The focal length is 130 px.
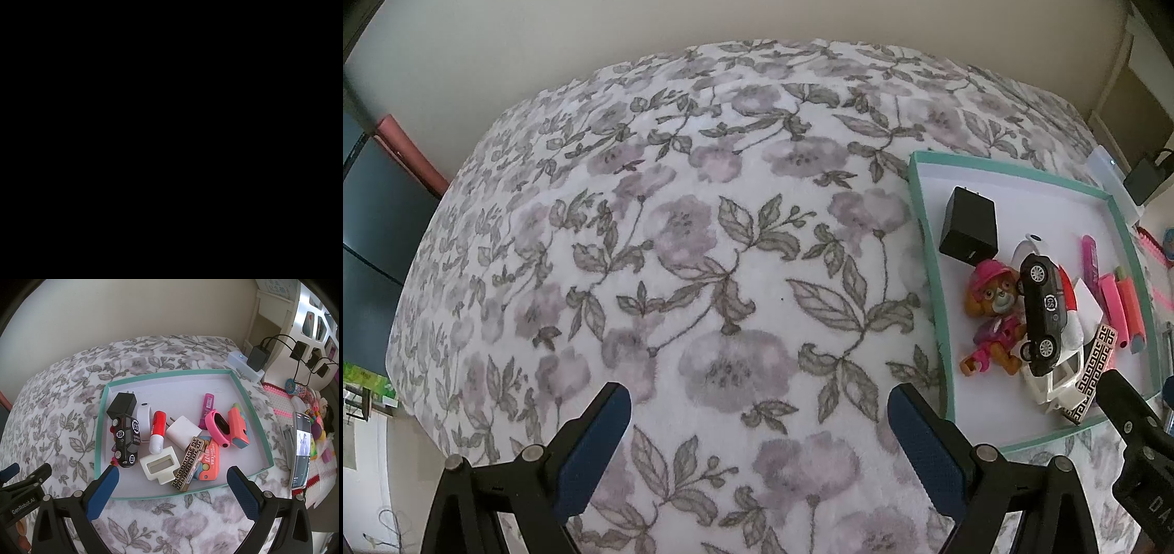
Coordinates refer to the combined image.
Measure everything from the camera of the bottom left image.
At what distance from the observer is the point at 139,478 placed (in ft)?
0.629

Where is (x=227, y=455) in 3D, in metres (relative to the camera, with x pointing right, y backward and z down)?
(0.095, -0.205, 0.047)

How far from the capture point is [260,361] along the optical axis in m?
0.235

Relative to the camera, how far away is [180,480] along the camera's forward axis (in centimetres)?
17.0

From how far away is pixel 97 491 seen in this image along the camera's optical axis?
6.9 cm

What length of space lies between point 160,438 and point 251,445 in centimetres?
17.0

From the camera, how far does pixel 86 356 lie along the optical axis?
1.242 feet

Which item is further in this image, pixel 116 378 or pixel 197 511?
pixel 116 378

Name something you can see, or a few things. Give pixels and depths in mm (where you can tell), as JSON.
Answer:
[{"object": "floral bedspread", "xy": [53, 410]}, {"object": "orange carrot-knife toy", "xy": [208, 461], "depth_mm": 182}, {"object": "black charger block", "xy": [122, 404], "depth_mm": 222}, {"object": "teal-rimmed tray", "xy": [101, 414], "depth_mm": 221}, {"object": "white plug adapter", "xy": [183, 432], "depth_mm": 196}, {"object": "black toy car", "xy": [126, 440], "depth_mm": 155}]

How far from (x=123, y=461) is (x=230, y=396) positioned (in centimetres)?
24.7

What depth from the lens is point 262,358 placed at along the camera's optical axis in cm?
22.6

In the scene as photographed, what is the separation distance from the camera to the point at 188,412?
0.801 ft

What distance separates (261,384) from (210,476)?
29.9 centimetres

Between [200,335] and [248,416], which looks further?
[200,335]

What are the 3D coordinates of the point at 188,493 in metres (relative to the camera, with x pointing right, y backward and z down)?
(0.022, -0.154, 0.086)

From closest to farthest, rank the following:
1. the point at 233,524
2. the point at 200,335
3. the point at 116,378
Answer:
the point at 233,524
the point at 116,378
the point at 200,335

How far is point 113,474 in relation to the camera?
0.310 ft

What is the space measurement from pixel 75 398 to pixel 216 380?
14.61 inches
